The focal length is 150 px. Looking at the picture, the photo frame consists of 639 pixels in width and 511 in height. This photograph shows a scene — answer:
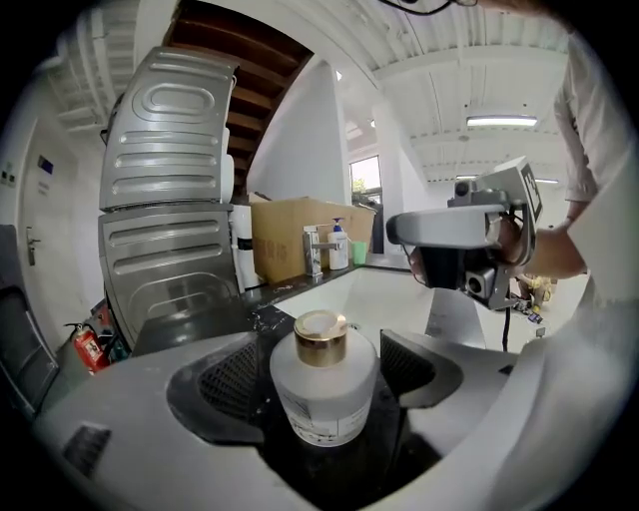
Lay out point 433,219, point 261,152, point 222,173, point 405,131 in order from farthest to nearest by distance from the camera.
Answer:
point 405,131
point 261,152
point 222,173
point 433,219

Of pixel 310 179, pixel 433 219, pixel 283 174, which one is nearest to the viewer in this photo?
pixel 433 219

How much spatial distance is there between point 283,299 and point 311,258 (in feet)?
0.62

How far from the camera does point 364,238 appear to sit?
2.831 feet

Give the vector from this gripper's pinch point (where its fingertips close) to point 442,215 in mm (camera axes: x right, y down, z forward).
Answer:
(77, -82, -24)

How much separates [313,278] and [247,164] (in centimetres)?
205.0

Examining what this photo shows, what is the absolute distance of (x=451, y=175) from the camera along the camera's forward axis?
13.015 feet

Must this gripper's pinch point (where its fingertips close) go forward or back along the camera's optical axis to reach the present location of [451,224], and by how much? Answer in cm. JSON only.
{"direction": "back", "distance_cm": 2.5}

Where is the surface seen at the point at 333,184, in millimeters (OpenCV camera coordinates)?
(106, -576, 1137)

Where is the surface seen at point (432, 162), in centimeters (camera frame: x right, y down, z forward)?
(332.3, -278.1, 342.4)

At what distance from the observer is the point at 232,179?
593 millimetres

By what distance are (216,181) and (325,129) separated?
107.3cm

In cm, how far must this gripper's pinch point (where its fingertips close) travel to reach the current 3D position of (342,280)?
42.1

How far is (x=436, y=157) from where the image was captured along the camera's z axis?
10.169 feet

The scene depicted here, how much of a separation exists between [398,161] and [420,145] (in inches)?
83.81

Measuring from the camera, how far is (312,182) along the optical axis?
1.27m

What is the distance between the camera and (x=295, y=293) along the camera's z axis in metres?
0.39

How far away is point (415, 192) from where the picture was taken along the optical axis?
4.45 metres

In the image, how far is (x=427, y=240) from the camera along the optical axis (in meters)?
0.09

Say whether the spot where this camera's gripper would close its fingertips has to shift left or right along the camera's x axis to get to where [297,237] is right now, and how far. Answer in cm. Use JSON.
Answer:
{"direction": "left", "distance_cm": 10.2}

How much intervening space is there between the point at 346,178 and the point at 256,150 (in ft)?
4.48

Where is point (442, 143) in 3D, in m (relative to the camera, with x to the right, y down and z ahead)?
(2.561, -2.367, 2.186)

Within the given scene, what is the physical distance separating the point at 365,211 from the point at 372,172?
4.07 m

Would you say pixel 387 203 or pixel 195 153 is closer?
pixel 195 153

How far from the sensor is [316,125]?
111.5 centimetres

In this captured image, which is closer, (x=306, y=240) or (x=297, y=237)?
(x=306, y=240)
